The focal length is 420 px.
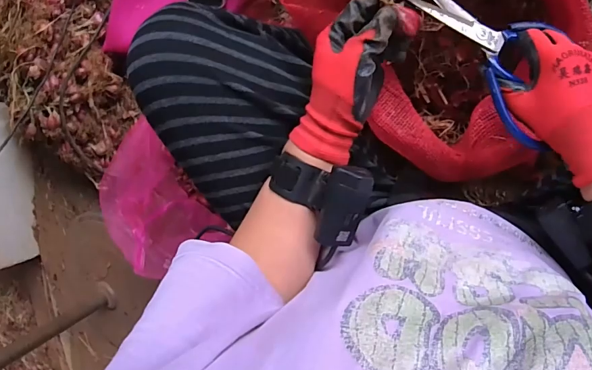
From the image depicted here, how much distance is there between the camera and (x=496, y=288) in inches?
11.05

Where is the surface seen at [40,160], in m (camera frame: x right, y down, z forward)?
(-0.857, -0.041, 1.193)

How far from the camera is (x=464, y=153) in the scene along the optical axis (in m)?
0.469

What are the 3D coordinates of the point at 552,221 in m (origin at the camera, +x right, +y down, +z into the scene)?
(0.223, 0.041, 0.316)

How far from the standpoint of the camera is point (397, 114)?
50.1 centimetres

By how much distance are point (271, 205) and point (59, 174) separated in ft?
3.429

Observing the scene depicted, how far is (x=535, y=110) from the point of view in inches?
11.45

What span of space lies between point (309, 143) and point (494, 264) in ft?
0.612

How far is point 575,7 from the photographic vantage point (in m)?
0.335

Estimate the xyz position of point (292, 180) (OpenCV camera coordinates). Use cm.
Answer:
(-0.3, -0.4, 36.4)

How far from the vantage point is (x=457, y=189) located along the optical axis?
0.726 m

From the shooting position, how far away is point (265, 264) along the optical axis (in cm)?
36.7

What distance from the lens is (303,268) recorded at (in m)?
0.374

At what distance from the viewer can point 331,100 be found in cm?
34.5

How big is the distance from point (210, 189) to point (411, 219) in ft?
0.647
